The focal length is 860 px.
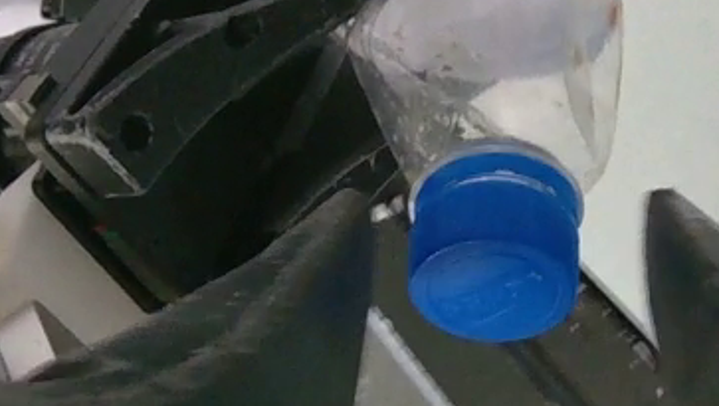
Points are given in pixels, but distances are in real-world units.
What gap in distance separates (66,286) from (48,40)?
0.071m

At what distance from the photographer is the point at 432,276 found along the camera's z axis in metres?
0.145

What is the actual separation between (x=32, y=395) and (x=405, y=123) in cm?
11.2

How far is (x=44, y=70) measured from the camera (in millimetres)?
202

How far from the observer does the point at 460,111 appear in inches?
6.42

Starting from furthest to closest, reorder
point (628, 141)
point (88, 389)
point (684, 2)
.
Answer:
point (628, 141) → point (684, 2) → point (88, 389)

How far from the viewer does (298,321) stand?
98 millimetres

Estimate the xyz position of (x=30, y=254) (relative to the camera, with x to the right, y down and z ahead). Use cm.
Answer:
(-6.8, 1.0, 19.8)

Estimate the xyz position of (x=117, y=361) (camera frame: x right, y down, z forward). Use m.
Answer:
(-0.021, 0.014, 0.084)

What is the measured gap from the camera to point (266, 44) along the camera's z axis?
0.201 m

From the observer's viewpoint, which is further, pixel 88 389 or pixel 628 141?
pixel 628 141

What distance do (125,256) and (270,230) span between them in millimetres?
36

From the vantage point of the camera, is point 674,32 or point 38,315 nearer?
point 38,315

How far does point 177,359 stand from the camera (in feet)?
0.275

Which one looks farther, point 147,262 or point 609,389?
point 609,389

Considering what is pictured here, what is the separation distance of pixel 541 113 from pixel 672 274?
58 millimetres

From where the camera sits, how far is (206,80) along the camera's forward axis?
0.196m

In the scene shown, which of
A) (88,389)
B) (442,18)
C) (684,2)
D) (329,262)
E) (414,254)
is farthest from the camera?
(684,2)

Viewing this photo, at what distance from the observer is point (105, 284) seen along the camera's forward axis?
0.690 ft

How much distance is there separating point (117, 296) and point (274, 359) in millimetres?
131

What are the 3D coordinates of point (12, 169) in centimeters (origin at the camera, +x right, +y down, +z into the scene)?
(-8.8, -1.0, 24.1)

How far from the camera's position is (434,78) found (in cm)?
16.7

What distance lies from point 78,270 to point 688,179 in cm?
27.9
